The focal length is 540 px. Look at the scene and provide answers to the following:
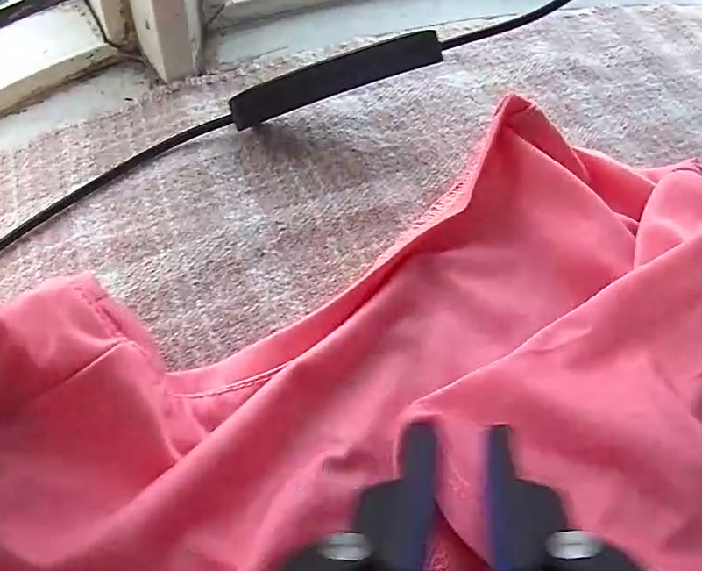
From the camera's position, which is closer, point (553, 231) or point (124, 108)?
point (553, 231)

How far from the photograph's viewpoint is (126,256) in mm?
150

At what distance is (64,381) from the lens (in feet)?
0.351

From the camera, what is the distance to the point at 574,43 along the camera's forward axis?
0.212 m

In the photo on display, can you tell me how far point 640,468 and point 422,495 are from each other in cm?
5.7

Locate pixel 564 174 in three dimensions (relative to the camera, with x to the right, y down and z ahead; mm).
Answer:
(62, -33, 148)

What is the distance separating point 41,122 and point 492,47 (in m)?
0.184

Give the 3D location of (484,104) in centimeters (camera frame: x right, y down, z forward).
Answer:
(4.7, -6.7, 18.6)

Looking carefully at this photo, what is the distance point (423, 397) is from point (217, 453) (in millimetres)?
51

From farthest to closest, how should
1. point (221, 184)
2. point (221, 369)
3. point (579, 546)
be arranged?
point (221, 184)
point (221, 369)
point (579, 546)

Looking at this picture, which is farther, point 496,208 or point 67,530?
point 496,208

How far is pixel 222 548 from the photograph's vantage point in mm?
108

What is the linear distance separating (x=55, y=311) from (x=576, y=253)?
0.136 m

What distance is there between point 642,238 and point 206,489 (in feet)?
0.437

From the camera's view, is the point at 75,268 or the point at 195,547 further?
the point at 75,268

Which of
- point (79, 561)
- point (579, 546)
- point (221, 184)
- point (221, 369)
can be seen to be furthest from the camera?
point (221, 184)

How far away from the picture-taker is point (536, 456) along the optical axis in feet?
0.384

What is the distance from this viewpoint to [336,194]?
0.163 meters

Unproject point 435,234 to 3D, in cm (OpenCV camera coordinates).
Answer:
(2.3, -1.4, 14.6)

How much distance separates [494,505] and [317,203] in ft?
0.338

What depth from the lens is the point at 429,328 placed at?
0.456ft

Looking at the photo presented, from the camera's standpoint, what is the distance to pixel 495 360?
5.26 inches

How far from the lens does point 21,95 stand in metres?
0.172
